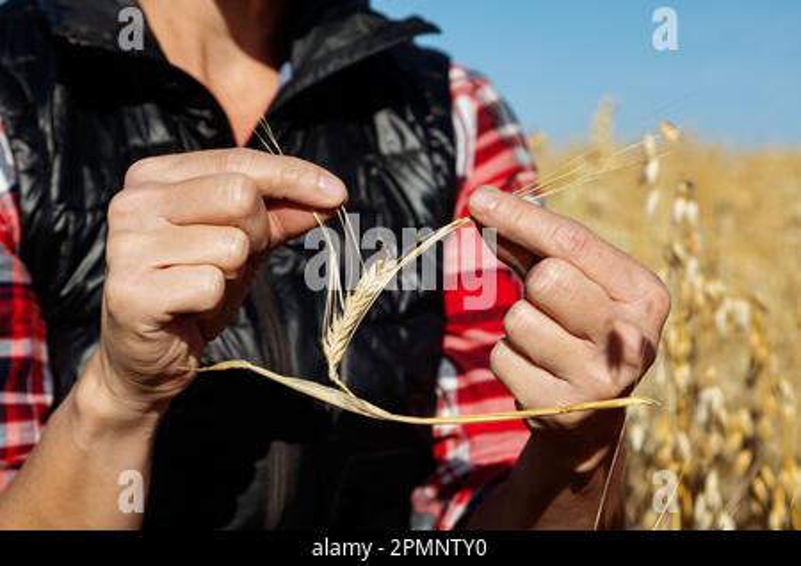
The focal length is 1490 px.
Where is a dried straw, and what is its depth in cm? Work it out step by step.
Location: (367, 296)
Edges: (200, 371), (648, 399)
Size in pixels = sqrt((648 - 200)^2 + (399 - 371)^2) = 449 px
Real size ≈ 18.5 cm
Distance = focal length * real size / size in pixels = 1490 * 18.5 / 449 = 61.4 cm
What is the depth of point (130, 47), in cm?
77.1
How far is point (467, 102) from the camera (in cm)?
89.2
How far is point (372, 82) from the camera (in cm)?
87.1
